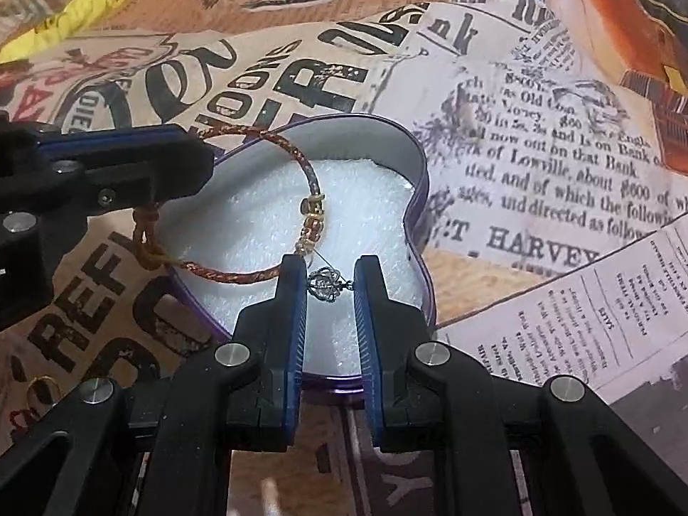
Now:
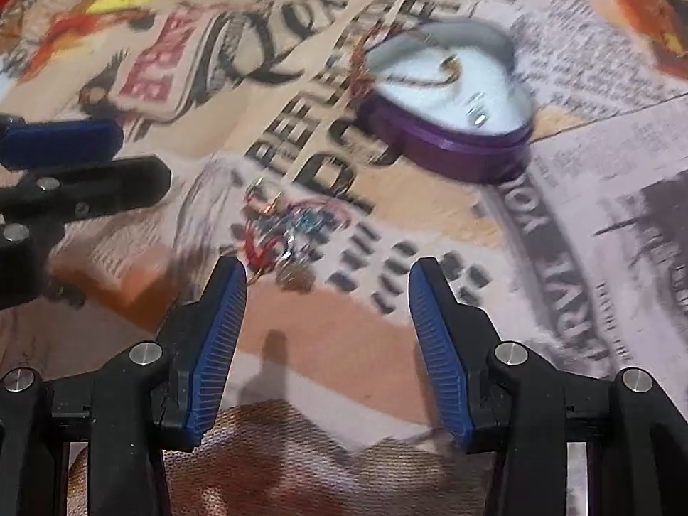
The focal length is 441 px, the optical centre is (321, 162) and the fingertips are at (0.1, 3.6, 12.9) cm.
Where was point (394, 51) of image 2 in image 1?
[244, 170]
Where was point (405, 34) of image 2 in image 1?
[266, 140]
